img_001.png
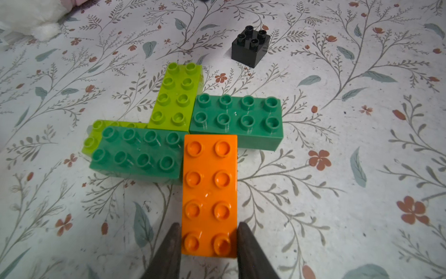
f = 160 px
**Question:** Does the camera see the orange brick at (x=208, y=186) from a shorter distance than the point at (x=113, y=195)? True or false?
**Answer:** true

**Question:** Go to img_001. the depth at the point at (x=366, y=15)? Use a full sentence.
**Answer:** From the look of it, the point at (x=366, y=15) is 21.7 centimeters from the camera.

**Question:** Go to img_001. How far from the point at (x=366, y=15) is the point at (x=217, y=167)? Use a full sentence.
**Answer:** The distance from the point at (x=217, y=167) to the point at (x=366, y=15) is 27.5 centimeters.

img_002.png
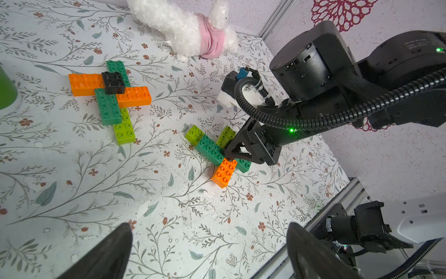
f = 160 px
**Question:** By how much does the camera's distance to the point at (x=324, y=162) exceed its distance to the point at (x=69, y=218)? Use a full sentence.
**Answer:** The depth gap between the point at (x=69, y=218) and the farther point at (x=324, y=162) is 39.2 centimeters.

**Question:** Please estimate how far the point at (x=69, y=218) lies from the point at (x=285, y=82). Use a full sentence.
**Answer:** The distance separating the point at (x=69, y=218) and the point at (x=285, y=82) is roughly 34.4 centimeters.

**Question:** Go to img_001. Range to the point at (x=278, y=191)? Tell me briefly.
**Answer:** The depth of the point at (x=278, y=191) is 12.7 centimeters.

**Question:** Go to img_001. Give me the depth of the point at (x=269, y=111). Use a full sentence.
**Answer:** The point at (x=269, y=111) appears at a camera distance of 11.6 centimeters.

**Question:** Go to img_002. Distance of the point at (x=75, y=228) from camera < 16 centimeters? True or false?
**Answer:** false

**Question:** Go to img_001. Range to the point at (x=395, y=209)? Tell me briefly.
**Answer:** The depth of the point at (x=395, y=209) is 12.2 centimeters.

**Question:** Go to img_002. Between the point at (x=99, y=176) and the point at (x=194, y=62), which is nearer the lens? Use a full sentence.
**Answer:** Comparing how far the point at (x=194, y=62) and the point at (x=99, y=176) are from the camera, the nearer is the point at (x=99, y=176).

